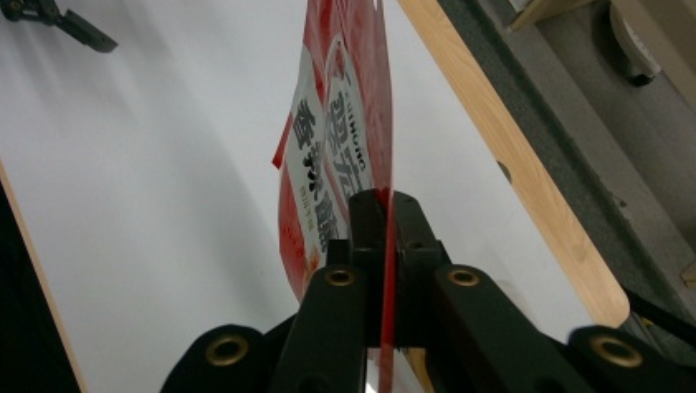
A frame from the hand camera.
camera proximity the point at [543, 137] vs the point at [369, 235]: the point at [369, 235]
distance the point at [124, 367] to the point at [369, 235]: 322 mm
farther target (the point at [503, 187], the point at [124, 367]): the point at [503, 187]
